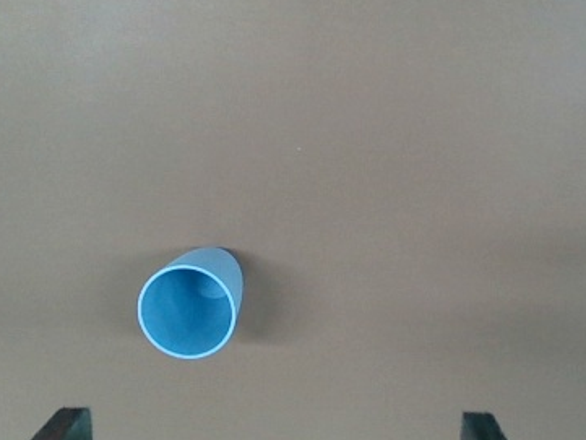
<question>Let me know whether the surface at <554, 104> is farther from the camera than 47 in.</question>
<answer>Nope</answer>
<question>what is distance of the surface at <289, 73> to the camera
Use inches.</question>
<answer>22.2 in</answer>
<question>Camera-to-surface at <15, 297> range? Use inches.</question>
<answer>24.8 in</answer>
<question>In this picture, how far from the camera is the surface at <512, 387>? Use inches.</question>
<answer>24.0 in</answer>
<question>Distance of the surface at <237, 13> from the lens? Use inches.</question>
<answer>21.9 in</answer>
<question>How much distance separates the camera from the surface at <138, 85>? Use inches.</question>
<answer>22.7 in</answer>
